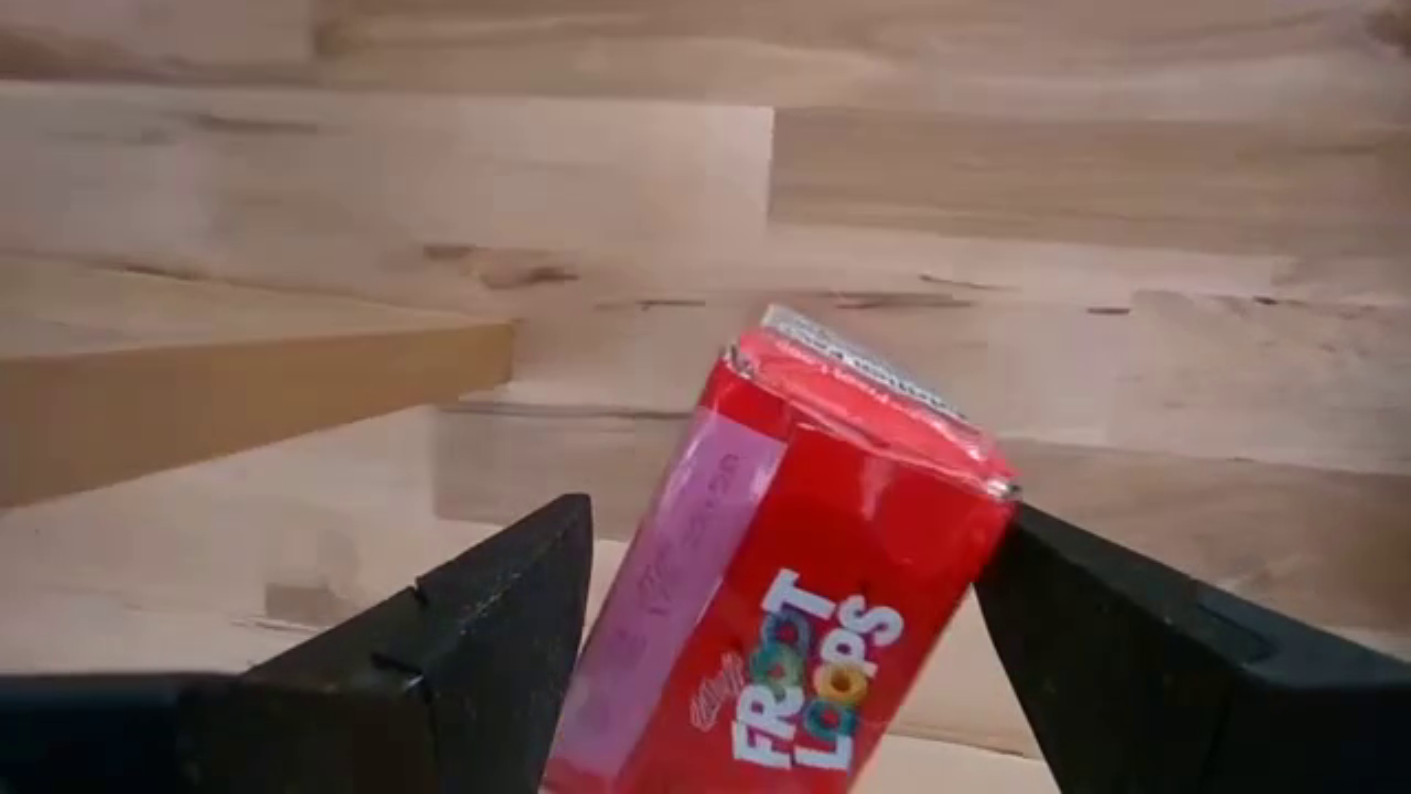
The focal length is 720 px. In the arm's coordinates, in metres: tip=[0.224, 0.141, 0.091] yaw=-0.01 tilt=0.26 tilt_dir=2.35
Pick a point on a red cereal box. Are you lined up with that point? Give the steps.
Red cereal box: at (825, 521)
Going straight down, the gripper lands at: (787, 518)
Gap right in the picture ≈ 0.006 m
Gap up in the picture ≈ 0.009 m
Picture right, in the arm's axes = (cos(yaw), sin(yaw)) = (cos(-0.01), sin(-0.01)) = (1.000, -0.010)
Picture up, in the arm's axes = (-sin(yaw), cos(yaw)) = (0.010, 1.000)
Move = gap right · picture right + gap up · picture up = 0.006 · (1.000, -0.010) + 0.009 · (0.010, 1.000) = (0.006, 0.009) m
Target = tip + move = (0.224, 0.141) + (0.006, 0.009) = (0.230, 0.150) m
Distance to move = √(0.006² + 0.009²) = 0.011 m
Lined up (within 0.02 m)? 0.011 < 0.02, so yes
